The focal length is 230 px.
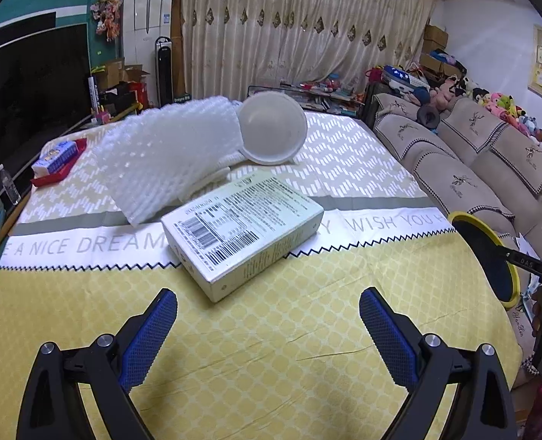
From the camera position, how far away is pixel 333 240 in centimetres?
21.3

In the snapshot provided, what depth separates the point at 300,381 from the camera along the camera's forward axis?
12.2 centimetres

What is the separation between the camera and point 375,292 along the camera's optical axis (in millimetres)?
100

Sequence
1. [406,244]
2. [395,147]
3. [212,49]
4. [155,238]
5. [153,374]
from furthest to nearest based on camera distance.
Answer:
1. [212,49]
2. [395,147]
3. [406,244]
4. [155,238]
5. [153,374]

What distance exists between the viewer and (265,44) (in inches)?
83.88

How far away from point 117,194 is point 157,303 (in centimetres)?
12.7

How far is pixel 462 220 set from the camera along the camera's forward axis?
370 mm

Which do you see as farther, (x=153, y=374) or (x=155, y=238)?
(x=155, y=238)

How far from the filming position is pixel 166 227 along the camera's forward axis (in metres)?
0.16

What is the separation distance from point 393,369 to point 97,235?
0.25 meters

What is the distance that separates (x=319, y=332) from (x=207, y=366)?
3.18 inches

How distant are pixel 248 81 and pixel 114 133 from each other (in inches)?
108.21

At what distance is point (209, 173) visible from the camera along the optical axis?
237 millimetres

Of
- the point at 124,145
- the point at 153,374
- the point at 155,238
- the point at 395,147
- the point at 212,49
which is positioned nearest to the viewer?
the point at 153,374

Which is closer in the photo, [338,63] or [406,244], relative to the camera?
[406,244]

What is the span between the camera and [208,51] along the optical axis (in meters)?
2.09

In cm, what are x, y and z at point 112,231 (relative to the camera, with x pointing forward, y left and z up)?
(18.8, 15.4, -1.0)

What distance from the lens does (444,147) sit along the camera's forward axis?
4.607ft

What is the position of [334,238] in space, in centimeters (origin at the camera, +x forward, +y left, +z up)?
(21.5, -6.1, -1.8)

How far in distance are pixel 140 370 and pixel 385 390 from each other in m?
0.15

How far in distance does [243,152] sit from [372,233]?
6.91 inches

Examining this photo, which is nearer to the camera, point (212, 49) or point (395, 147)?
point (395, 147)

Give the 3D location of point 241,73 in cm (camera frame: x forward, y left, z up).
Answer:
(232.1, 33.3, 172.7)
